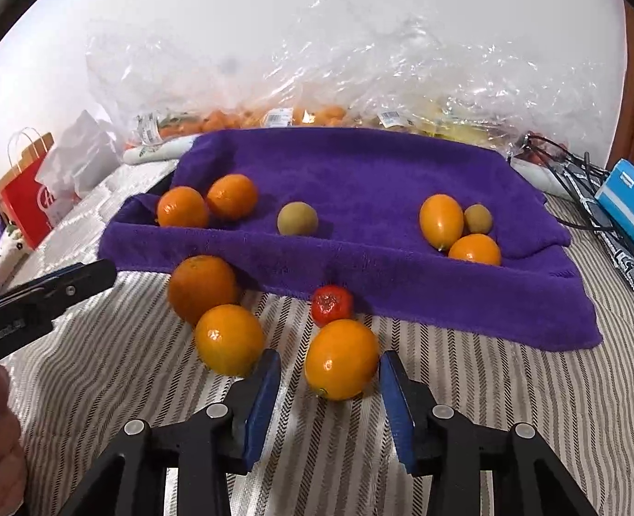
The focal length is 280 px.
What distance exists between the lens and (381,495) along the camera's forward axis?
83 millimetres

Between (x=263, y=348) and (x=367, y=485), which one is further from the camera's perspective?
(x=263, y=348)

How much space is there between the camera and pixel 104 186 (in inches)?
14.39

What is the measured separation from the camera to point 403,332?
14.5 centimetres

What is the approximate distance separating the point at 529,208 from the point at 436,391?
158 mm

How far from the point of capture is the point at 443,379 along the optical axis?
121 millimetres

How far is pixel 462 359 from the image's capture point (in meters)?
0.129

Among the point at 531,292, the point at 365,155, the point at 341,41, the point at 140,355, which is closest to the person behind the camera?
the point at 531,292

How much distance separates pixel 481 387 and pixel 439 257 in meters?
0.070

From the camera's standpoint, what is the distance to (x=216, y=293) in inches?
5.76

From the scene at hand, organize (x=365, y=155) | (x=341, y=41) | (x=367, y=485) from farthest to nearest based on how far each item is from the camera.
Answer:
(x=341, y=41) → (x=365, y=155) → (x=367, y=485)

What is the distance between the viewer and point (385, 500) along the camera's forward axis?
0.080 m

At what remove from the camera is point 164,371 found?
0.132m

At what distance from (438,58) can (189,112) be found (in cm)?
40.1

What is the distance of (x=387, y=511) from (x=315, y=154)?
1.027 ft

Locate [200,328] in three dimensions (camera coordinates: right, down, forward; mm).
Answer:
(-56, 33, 125)

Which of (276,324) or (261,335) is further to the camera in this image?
(276,324)

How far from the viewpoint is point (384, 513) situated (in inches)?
2.98

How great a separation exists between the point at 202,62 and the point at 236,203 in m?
0.315

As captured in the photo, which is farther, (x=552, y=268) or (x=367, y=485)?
(x=552, y=268)

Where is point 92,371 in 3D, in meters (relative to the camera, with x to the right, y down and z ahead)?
(-0.147, 0.068, 0.130)

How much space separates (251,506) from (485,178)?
1.028 ft

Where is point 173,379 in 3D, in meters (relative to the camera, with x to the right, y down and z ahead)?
(-0.078, 0.063, 0.129)
